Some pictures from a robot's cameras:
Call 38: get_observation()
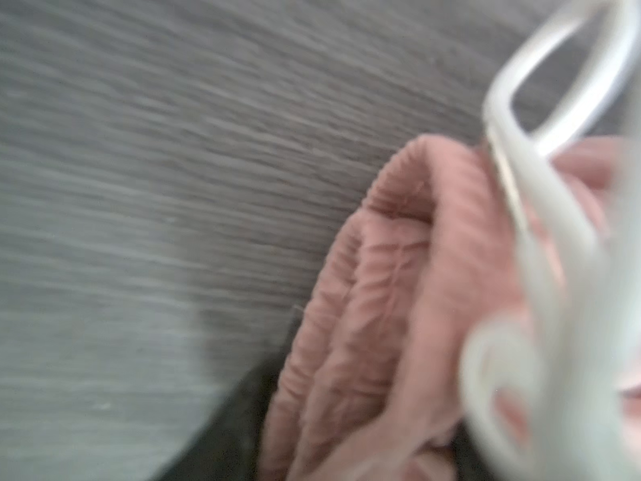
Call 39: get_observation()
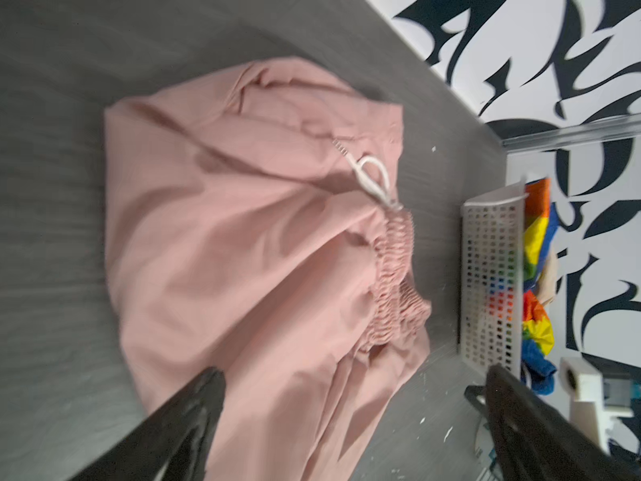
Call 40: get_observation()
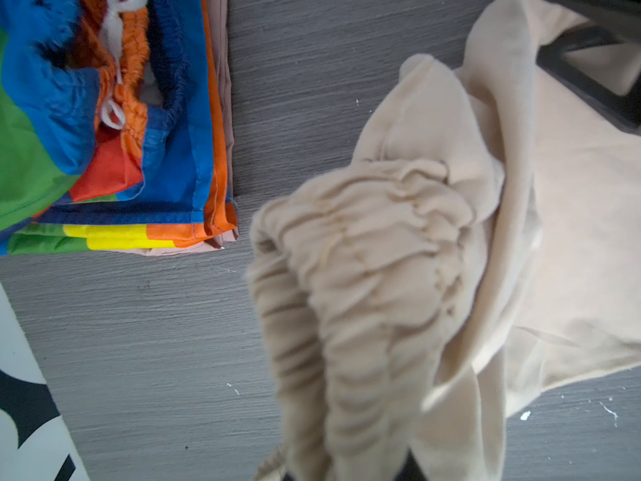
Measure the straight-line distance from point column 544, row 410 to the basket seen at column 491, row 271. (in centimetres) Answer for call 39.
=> roughly 39.7cm
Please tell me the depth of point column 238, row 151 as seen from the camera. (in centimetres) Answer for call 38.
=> It's 7.3cm away.
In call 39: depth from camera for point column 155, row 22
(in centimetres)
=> Estimated at 16.9cm.
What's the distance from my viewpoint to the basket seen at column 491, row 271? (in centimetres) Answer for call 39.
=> Approximately 40.1cm.
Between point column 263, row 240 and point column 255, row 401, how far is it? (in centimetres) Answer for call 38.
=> The distance is about 4.5cm.
